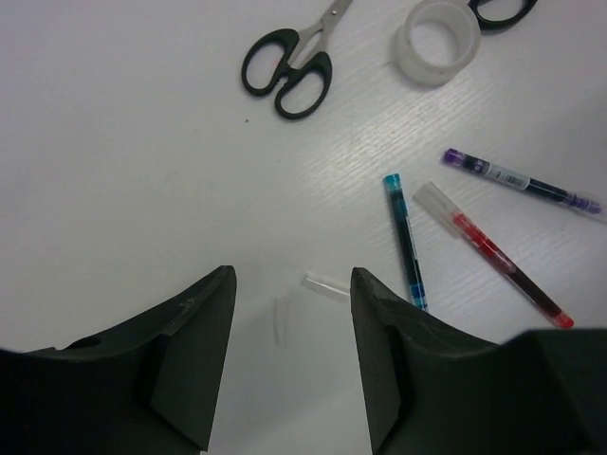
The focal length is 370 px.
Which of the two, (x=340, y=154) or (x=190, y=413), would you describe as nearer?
(x=190, y=413)

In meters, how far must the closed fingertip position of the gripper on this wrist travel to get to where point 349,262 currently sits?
0.11

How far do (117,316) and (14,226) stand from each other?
9.2 cm

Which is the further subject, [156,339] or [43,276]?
[43,276]

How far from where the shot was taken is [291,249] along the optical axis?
252 mm

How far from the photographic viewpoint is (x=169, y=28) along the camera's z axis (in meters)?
0.25

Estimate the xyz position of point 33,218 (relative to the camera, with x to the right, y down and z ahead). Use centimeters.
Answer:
(-18.5, -0.9, 24.9)

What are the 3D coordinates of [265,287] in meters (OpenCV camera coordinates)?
(-0.028, 0.038, 0.253)

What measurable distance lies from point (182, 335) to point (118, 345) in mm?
18

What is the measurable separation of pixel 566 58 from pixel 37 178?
0.37 m

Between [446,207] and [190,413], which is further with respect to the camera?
[446,207]

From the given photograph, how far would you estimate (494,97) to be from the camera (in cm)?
25.1

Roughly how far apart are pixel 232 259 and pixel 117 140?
11.2 centimetres

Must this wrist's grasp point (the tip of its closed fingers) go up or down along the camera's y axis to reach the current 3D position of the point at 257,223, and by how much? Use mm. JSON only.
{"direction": "up", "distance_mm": 22}

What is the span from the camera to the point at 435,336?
7.6cm

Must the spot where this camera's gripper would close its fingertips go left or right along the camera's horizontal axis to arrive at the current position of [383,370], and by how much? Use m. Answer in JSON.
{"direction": "right", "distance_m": 0.024}

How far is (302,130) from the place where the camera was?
25.0cm

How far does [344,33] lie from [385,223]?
0.430 ft

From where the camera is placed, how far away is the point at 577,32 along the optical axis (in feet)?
0.82

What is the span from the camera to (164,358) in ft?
0.25

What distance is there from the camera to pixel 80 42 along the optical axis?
246mm

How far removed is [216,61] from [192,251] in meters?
0.13

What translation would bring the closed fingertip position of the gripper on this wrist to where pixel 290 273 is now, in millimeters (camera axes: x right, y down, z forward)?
(-5, 12, 103)

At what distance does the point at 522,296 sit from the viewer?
0.838 ft

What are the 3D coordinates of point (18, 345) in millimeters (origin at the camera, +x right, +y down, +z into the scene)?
(-197, 78, 251)
